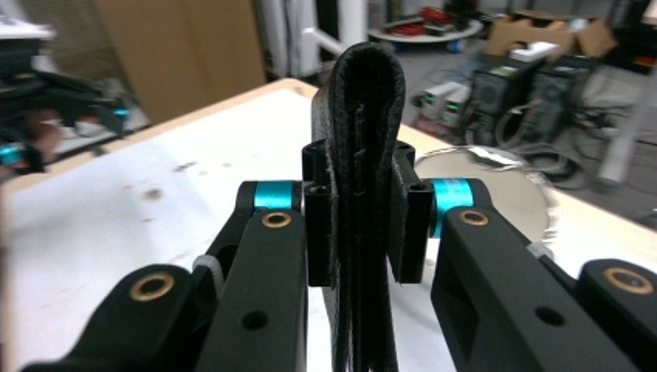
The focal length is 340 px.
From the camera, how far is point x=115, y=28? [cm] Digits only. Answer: 164.4
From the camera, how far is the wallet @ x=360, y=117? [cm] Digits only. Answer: 9.4
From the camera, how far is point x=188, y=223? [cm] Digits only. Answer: 42.3
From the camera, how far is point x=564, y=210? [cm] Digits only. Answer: 39.9
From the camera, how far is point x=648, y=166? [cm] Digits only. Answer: 145.2
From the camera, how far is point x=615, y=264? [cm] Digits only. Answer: 6.2
